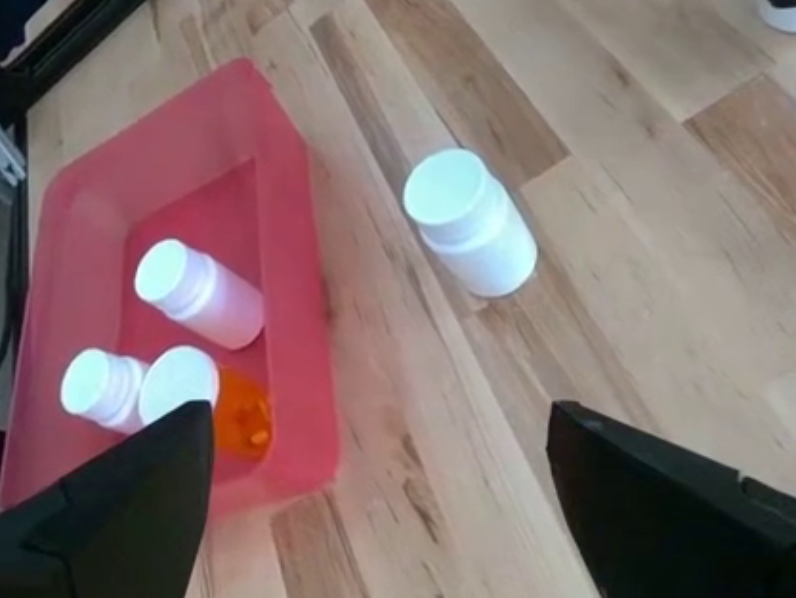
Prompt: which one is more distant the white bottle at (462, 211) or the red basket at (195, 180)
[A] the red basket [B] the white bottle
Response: A

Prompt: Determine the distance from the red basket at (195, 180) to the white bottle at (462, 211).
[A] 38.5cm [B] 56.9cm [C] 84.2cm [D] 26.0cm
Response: D

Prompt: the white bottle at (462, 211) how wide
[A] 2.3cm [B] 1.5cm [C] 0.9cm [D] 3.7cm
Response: D

